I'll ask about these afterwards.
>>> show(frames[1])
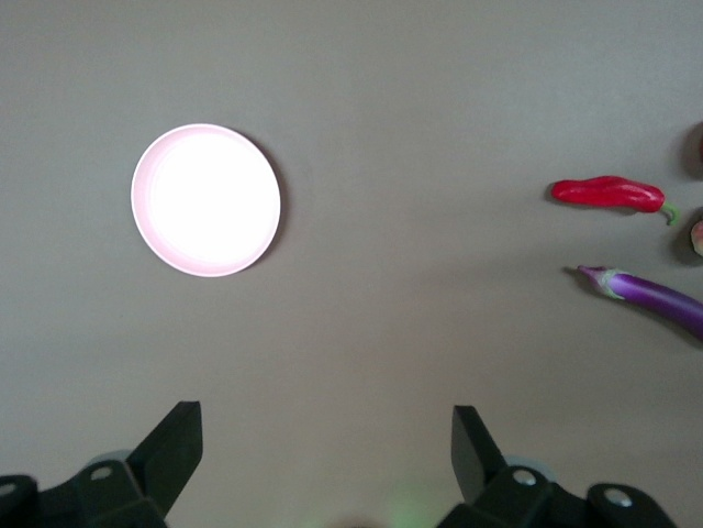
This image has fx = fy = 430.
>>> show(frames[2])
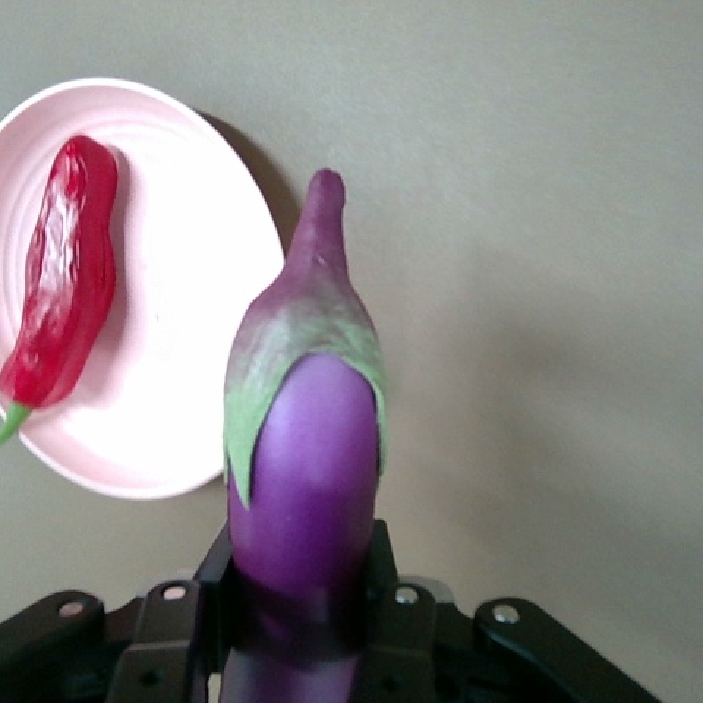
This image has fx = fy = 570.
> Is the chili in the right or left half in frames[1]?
Right
